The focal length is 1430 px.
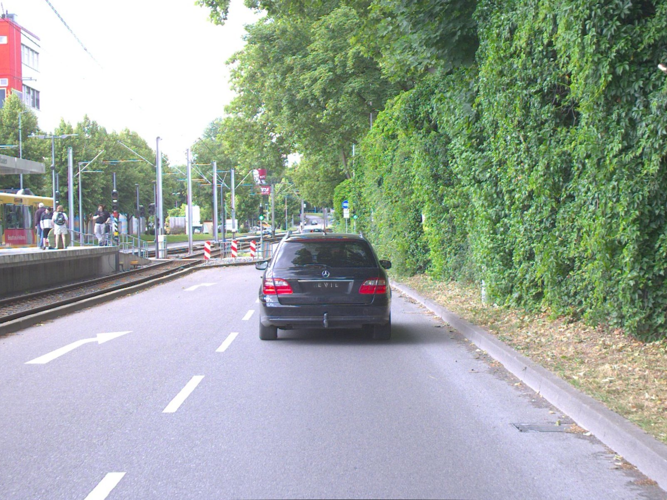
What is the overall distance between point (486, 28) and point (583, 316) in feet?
18.3

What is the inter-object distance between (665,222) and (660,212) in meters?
0.16

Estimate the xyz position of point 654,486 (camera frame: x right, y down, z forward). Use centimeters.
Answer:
(193, 141, 858)

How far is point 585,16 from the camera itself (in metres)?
14.7

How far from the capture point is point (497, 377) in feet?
48.9

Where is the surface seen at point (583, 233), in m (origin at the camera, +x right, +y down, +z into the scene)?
(3.04, -0.20, 17.32)

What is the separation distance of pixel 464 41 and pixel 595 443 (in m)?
11.9

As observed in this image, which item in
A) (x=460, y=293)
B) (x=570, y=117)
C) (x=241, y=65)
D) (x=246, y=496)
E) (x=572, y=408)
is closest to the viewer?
(x=246, y=496)

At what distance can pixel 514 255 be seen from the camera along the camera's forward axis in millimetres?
22226

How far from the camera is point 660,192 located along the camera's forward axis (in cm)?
1450

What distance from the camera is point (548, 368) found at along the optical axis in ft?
46.7

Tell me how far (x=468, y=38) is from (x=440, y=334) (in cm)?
444

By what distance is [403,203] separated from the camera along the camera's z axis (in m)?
41.9

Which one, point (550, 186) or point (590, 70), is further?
point (550, 186)

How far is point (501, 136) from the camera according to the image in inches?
858

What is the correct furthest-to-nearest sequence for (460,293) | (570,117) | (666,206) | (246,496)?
(460,293)
(570,117)
(666,206)
(246,496)

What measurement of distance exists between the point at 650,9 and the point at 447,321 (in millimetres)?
9919

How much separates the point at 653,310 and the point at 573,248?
9.02 ft

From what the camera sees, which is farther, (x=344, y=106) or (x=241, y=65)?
(x=241, y=65)

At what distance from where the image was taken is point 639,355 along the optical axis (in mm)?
14510

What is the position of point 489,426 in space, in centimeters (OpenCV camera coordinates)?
(123, 138, 1123)

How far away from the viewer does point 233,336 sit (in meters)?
20.4

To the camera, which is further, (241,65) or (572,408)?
(241,65)
